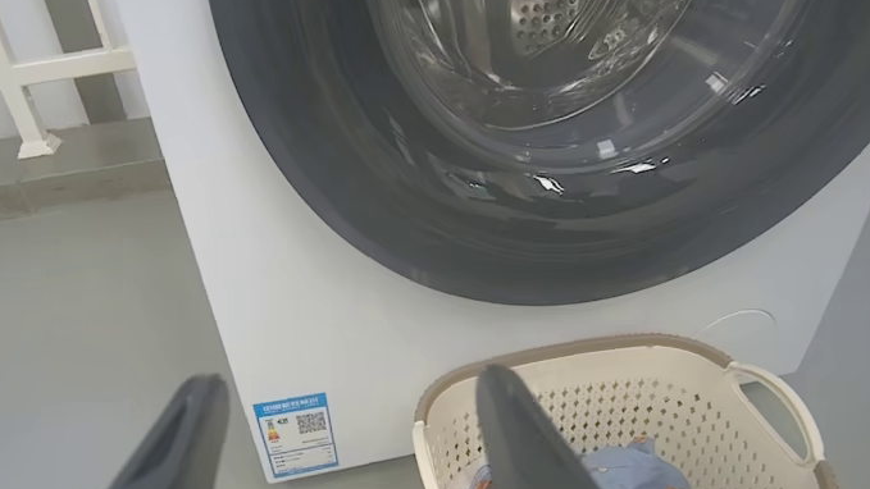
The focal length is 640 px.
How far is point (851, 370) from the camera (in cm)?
70.6
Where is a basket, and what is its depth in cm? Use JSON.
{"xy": [633, 387], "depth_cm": 60.0}
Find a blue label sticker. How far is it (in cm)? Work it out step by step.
Position in the image: (292, 419)
Opposite edges: (262, 442), (331, 429)
Apparent span = sqrt((331 - 262)^2 + (442 - 429)^2) = 70 px
Physical span: about 6.4 cm
Distance from the camera = focal length * physical span / apparent span = 640 * 6.4 / 70 = 58.5 cm
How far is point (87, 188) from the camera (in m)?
1.172
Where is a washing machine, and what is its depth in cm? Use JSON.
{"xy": [537, 50], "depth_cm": 47.7}
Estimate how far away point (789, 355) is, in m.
0.665
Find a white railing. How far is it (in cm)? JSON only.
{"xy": [7, 76], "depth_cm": 109.0}
